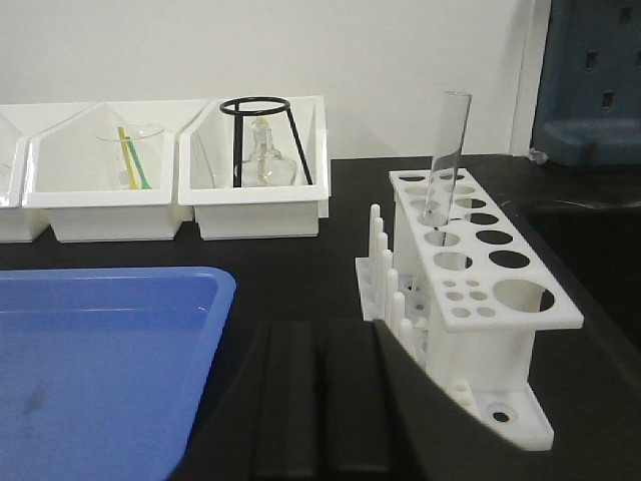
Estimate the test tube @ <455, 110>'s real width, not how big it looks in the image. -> I'd estimate 1.6 cm.
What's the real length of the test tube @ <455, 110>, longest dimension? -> Estimated 9.2 cm.
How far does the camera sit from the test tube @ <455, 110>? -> 32.3 cm.
